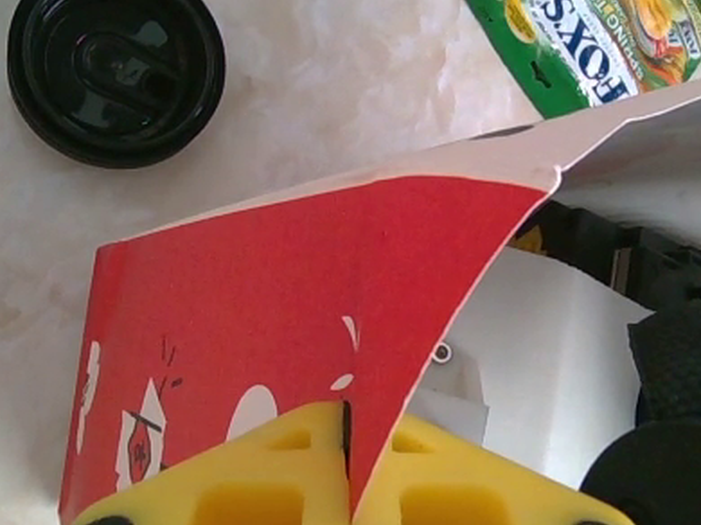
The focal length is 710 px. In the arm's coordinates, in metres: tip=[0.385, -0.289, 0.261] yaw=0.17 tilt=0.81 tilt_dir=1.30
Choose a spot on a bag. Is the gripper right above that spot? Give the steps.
Bag: pixel (270, 288)
Where the gripper would land: (126, 394)
Error right in the image ~ -0.005 m (measured in the arm's xy plane; from this camera angle, the point appears right of the landing spot)
Error up in the image ~ 0.023 m
Image right, in the arm's axes = (cos(yaw), sin(yaw)) = (cos(0.17), sin(0.17)) = (0.986, 0.169)
Image up, in the arm's axes = (-sin(yaw), cos(yaw)) = (-0.169, 0.986)
Move = error right * image right + error up * image up = -0.005 * (0.986, 0.169) + 0.023 * (-0.169, 0.986) = (-0.009, 0.022) m
Goal = tip + move = (0.385, -0.289) + (-0.009, 0.022) = (0.376, -0.267) m
Length of the move = sqrt((-0.009)**2 + 0.022**2) = 0.024 m
Lined up (within 0.02 m)? 0.024 >= 0.02, so no
